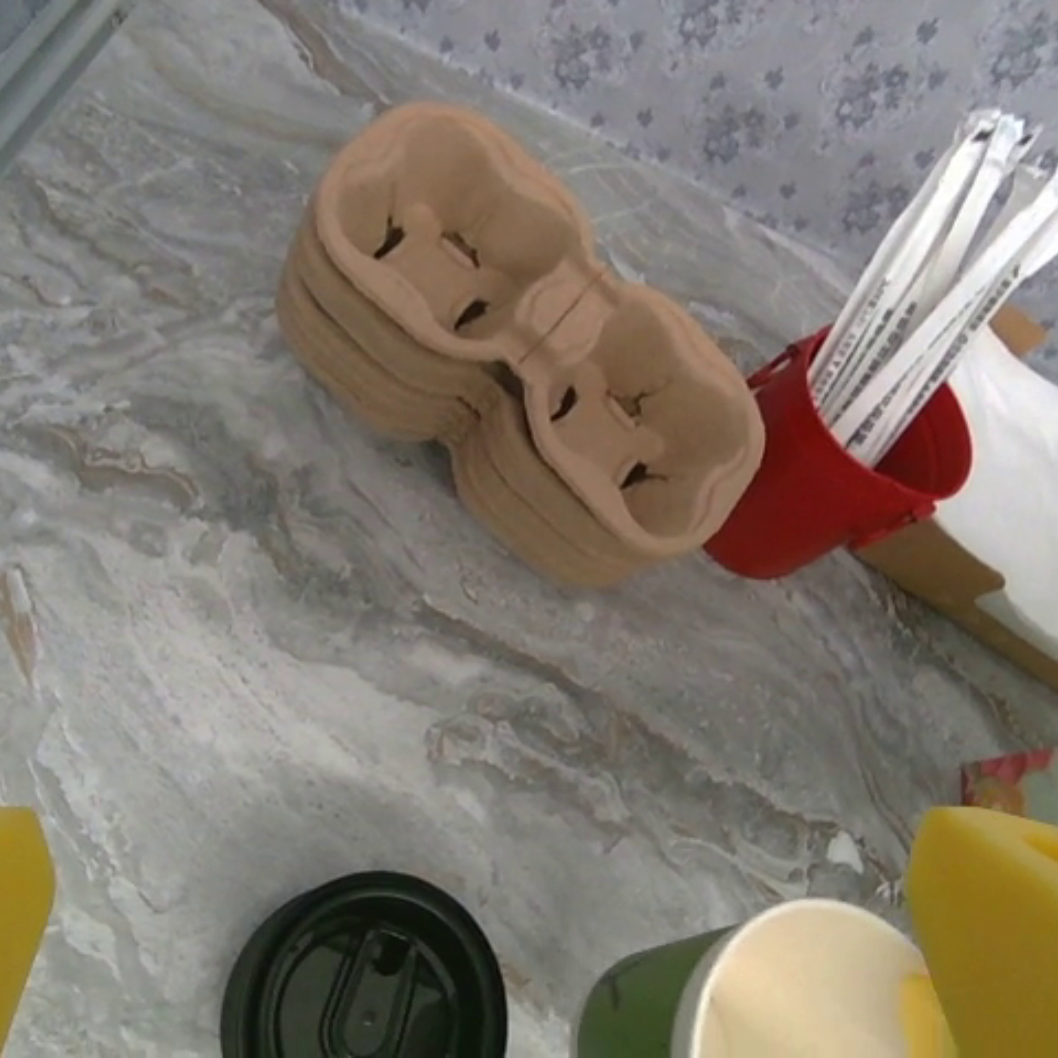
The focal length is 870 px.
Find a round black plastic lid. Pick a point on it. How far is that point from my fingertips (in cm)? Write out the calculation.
Where the fingertips would meet: pixel (477, 855), depth ≈ 9.3 cm
Round black plastic lid: pixel (373, 968), depth ≈ 30.7 cm
Forward = object depth - fingertip depth = 30.7 - 9.3 = 21.4 cm
Right of the fingertips ≈ -3.4 cm
Down from the fingertips ≈ 12.1 cm
Distance = √(forward² + right² + down²) = √(21.4² + (-3.4)² + 12.1²) = 24.8 cm
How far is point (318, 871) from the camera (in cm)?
35.8
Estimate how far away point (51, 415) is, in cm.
39.7
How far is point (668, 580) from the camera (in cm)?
46.9
